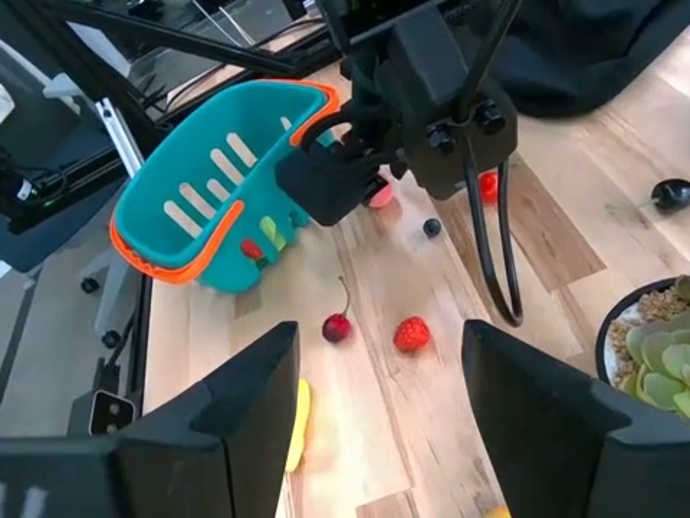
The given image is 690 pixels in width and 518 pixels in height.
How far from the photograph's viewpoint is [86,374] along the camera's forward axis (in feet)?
5.886

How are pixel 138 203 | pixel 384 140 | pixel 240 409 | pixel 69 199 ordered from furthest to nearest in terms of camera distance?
pixel 69 199 → pixel 138 203 → pixel 384 140 → pixel 240 409

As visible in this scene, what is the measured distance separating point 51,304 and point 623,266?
8.113ft

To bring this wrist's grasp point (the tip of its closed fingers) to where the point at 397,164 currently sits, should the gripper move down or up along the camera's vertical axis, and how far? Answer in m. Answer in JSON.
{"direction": "up", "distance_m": 0.084}

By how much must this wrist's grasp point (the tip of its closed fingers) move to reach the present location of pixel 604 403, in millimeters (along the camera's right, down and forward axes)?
(27, 2, -44)

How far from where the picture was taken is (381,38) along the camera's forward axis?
0.836 ft

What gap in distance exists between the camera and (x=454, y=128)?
23.9 centimetres

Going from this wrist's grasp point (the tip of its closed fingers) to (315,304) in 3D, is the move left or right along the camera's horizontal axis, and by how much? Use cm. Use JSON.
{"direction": "left", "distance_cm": 3.6}

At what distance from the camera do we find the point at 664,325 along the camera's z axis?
8.89 inches

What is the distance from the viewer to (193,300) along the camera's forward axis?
1.577 ft

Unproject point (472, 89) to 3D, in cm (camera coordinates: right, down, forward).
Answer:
(6.3, -8.3, 22.9)

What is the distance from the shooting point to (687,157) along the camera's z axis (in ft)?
1.153

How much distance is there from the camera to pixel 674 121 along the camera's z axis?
0.374 metres

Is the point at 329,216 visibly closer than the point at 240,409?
No

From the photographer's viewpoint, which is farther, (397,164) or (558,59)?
(558,59)

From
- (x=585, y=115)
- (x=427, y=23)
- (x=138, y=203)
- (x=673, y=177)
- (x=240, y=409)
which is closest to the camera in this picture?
(x=240, y=409)

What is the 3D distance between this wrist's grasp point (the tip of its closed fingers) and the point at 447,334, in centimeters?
25.0

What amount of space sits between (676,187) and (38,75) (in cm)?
193.1

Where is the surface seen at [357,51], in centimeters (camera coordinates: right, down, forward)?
(0.7, -12.0, 26.8)

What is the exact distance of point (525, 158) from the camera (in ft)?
1.354

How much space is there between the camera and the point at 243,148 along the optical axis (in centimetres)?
53.2

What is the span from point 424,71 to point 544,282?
18.7 cm

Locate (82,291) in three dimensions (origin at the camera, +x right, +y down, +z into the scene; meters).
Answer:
(-1.214, 0.149, 2.130)

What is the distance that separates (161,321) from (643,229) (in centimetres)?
44.0

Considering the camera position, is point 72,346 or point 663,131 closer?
point 663,131

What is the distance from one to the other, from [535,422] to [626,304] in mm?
219

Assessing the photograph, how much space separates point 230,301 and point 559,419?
417mm
